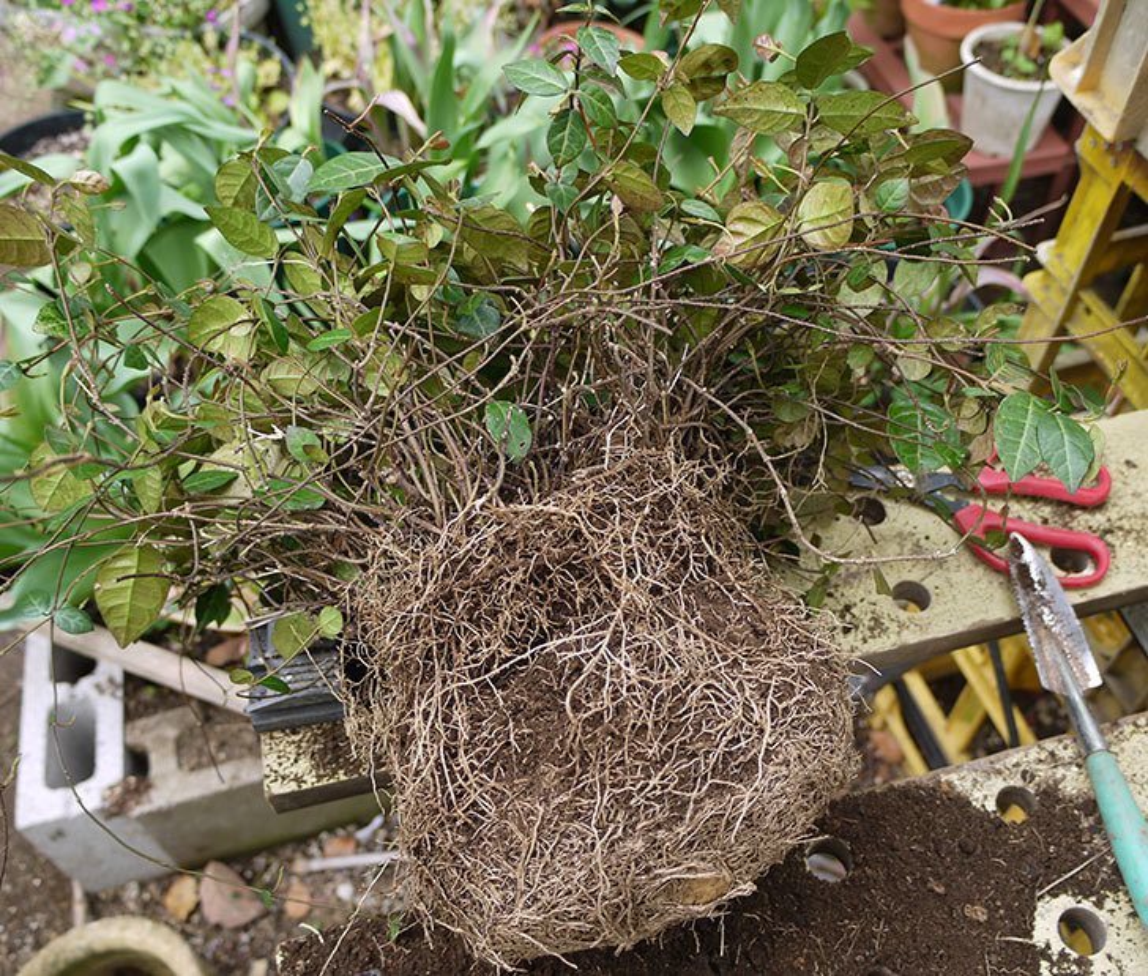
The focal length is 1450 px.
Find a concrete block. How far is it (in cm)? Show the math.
Location: (149, 801)
Endpoints: (22, 738), (369, 817)
Size in pixels = √((369 − 22)² + (817 − 738)²) = 356 px
True size ≈ 31.7 cm
Distance from the camera = focal length × true size / size in pixels = 1450 × 31.7 / 356 = 129.1 cm
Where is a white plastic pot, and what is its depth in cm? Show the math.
Location: (1002, 100)
Endpoints: (981, 27), (1011, 155)
Size in pixels = √((1011 − 981)² + (155 − 27)²) = 131 px
True size ≈ 14.6 cm
Distance from the camera = focal length × true size / size in pixels = 1450 × 14.6 / 131 = 161.6 cm
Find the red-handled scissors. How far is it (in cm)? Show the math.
Location: (991, 519)
Endpoints: (858, 472), (1107, 547)
Size in pixels = √((1107 − 858)² + (547 − 472)²) = 260 px
True size ≈ 17.7 cm
Distance from the camera = focal length × true size / size in pixels = 1450 × 17.7 / 260 = 98.7 cm
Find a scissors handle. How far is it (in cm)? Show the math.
Location: (1035, 535)
Endpoints: (953, 519), (1109, 562)
Size in pixels = √((1109 − 953)² + (562 − 519)²) = 162 px
True size ≈ 11.0 cm
Distance from the camera = focal length × true size / size in pixels = 1450 × 11.0 / 162 = 98.5 cm
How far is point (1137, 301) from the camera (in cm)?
119.0
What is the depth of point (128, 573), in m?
0.829
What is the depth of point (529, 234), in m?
0.855
